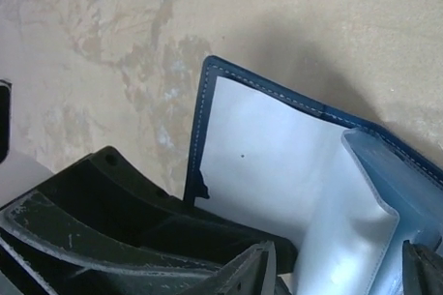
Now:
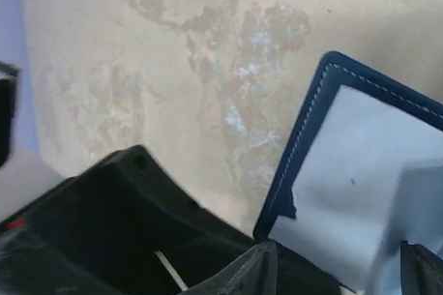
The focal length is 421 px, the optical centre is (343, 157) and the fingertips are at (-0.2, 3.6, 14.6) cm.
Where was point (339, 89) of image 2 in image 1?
[217, 80]
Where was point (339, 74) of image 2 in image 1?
[217, 72]
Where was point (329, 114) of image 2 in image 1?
[213, 102]
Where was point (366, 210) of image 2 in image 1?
[255, 177]
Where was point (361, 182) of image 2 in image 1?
[247, 156]
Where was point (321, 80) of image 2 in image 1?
[206, 78]
